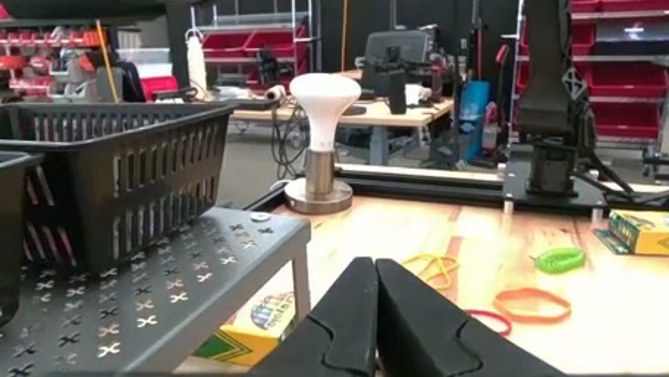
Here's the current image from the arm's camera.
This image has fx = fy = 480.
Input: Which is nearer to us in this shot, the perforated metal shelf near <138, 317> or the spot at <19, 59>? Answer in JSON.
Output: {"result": "perforated metal shelf near <138, 317>"}
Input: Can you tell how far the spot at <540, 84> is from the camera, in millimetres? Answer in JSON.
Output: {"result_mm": 585}
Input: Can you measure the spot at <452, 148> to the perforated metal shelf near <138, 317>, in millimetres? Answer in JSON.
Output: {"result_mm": 2278}
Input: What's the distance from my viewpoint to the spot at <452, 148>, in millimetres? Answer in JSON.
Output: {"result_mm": 2328}
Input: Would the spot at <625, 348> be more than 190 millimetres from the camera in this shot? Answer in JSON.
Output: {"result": true}
